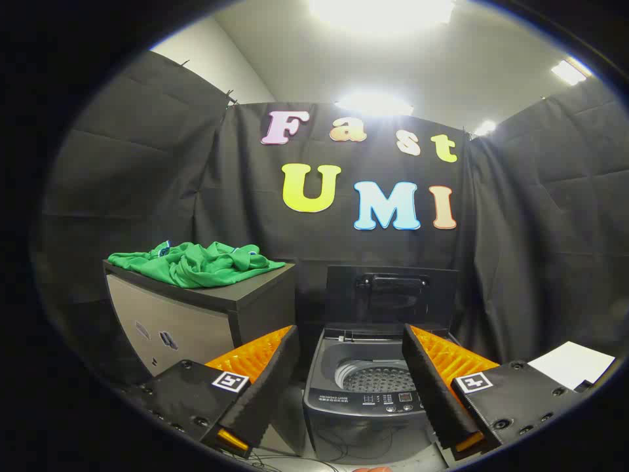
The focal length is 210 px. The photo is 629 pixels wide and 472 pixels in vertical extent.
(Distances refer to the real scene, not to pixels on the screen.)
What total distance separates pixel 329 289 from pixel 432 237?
831 millimetres

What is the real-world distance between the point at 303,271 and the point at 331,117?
1.081m

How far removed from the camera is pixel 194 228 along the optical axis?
3.303 feet

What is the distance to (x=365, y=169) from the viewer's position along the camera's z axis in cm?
111.5

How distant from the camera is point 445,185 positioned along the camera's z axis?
1078 mm

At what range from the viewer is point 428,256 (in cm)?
104.4

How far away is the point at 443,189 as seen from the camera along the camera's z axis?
1.076 meters

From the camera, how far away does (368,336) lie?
0.499 metres

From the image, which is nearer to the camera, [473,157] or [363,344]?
[363,344]

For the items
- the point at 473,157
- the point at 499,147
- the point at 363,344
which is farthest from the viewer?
the point at 473,157

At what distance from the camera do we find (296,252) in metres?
1.076

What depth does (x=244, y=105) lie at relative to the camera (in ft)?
3.533

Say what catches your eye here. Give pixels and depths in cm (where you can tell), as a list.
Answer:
- dark cabinet [204, 321]: 25.7 cm
- small grey top-loading washing machine [367, 394]

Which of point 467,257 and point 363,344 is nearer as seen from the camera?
point 363,344

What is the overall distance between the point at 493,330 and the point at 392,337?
2.338 ft

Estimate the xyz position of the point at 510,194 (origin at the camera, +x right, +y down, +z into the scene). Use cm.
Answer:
(104.2, -27.9, 74.9)

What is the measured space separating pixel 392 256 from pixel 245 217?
81.2cm

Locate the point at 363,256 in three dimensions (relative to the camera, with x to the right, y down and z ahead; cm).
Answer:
(25.2, 12.2, 106.1)
